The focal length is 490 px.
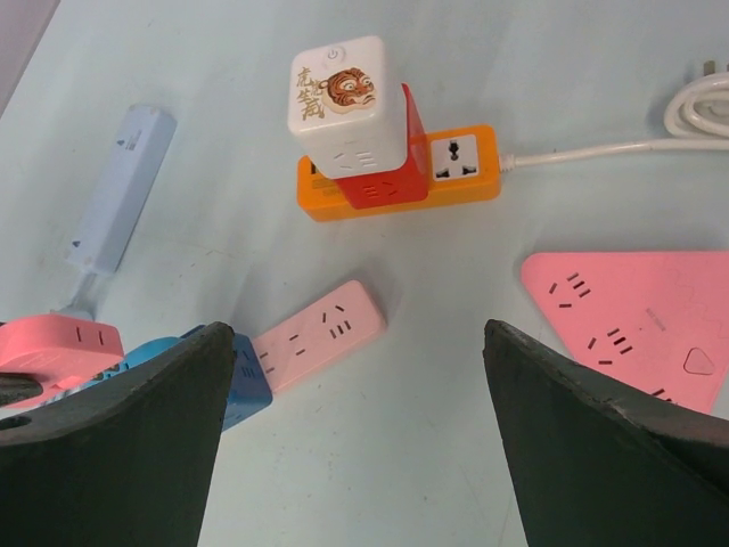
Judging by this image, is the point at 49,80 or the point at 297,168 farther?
the point at 49,80

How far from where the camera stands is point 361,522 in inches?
13.78

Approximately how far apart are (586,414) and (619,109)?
1.173 feet

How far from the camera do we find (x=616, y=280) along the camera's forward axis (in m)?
0.307

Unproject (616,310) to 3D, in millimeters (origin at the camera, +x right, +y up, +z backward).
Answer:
(156, -23, -304)

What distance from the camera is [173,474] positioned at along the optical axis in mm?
100

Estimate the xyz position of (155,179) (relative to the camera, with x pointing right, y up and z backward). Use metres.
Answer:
(-0.210, 0.094, -0.488)

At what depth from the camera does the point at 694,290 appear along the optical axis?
288 millimetres

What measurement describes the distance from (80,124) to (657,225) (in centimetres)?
57.5

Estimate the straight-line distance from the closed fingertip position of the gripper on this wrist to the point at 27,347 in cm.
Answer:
14.2

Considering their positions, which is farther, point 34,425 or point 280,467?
point 280,467

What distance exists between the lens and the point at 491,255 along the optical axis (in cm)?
37.1

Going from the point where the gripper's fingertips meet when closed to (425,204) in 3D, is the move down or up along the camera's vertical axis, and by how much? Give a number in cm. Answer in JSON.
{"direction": "up", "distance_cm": 7.2}

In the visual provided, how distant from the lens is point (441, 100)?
1.365 feet

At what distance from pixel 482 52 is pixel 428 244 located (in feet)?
0.571

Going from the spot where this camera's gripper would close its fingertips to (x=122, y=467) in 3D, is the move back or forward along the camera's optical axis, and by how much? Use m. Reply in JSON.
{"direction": "back", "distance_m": 0.071}

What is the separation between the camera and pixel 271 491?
37.5cm

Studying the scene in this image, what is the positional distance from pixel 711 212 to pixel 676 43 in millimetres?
137

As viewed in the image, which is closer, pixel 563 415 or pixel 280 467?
pixel 563 415

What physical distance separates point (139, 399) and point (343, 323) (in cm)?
27.8

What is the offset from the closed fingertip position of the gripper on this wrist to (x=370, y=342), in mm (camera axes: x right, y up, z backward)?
(7, -36, -232)

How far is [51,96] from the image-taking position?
22.39 inches

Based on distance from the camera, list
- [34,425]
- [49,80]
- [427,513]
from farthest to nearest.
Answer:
[49,80]
[427,513]
[34,425]

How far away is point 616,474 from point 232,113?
0.478m

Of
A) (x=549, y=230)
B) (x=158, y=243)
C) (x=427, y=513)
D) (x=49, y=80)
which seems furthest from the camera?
(x=49, y=80)

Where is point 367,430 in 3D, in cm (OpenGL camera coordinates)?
(0.2, -11.7, -36.5)

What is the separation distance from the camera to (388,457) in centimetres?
35.6
